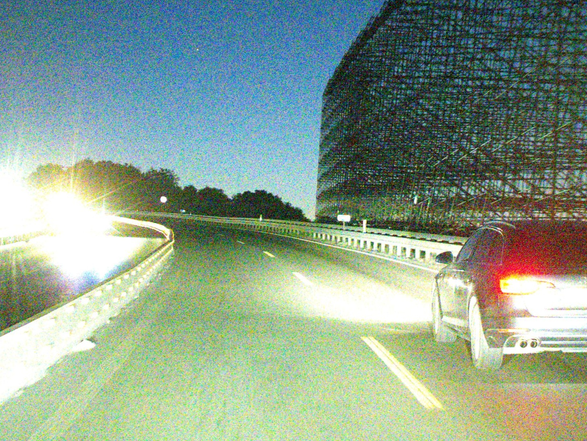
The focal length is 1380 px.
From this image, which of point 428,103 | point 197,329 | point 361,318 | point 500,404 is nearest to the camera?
point 500,404

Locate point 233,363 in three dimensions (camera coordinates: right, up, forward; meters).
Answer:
(-0.60, -1.41, 13.75)

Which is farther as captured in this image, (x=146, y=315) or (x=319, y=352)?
(x=146, y=315)

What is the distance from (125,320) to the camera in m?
19.1

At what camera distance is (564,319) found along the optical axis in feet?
37.3

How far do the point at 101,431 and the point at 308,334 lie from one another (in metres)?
7.50

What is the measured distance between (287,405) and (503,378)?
2.40 meters

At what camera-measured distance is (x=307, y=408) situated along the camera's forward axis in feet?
35.1

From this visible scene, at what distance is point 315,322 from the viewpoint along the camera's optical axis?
18.6 meters

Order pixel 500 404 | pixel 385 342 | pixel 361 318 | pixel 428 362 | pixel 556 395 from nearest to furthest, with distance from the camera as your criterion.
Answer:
pixel 500 404, pixel 556 395, pixel 428 362, pixel 385 342, pixel 361 318

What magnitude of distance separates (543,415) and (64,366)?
16.4 feet

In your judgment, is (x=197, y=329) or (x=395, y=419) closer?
(x=395, y=419)

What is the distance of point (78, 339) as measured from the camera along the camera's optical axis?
14573mm

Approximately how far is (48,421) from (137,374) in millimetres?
2878

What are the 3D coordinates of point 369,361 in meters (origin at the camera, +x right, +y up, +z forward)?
(0.78, -1.43, 14.13)

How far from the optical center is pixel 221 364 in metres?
13.7

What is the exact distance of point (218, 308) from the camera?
21122 millimetres

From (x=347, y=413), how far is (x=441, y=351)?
463cm

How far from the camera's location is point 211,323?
1851 cm

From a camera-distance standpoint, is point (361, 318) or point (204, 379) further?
point (361, 318)

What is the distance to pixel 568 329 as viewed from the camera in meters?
11.3

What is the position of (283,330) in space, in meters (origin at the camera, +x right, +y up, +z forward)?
(-0.13, -1.40, 17.67)

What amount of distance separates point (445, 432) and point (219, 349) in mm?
5874
